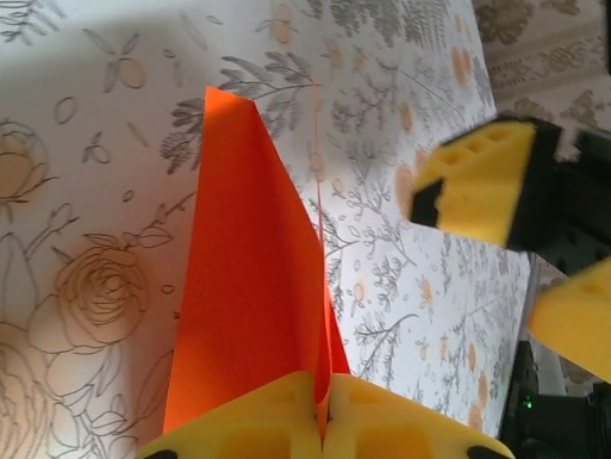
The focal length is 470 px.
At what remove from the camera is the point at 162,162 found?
145 millimetres

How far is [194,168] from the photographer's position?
0.155m

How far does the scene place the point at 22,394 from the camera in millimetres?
105

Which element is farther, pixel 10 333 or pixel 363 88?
pixel 363 88

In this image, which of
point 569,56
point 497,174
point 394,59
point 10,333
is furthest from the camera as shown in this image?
point 569,56

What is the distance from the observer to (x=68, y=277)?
117 mm

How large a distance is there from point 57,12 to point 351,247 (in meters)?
0.160

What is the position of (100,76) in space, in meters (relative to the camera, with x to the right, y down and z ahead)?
(-0.058, -0.043, 0.130)

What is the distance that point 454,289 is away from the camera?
14.29 inches

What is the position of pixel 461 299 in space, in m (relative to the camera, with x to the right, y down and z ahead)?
(0.127, 0.057, 0.374)

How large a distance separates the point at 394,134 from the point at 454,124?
144 millimetres

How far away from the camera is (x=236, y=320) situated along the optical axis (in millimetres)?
131

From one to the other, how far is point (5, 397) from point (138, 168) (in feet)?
0.221

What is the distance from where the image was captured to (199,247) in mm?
138

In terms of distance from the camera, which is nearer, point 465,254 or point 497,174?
point 497,174

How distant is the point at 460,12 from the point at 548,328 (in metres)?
0.455

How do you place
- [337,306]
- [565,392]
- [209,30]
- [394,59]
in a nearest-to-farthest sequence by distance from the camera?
[209,30], [337,306], [394,59], [565,392]

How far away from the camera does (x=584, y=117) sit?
1.937ft

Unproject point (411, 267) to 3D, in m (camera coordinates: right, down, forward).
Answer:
(0.068, 0.024, 0.297)

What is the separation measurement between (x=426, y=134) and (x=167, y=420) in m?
0.287

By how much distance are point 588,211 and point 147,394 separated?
0.188 meters

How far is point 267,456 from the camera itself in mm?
72
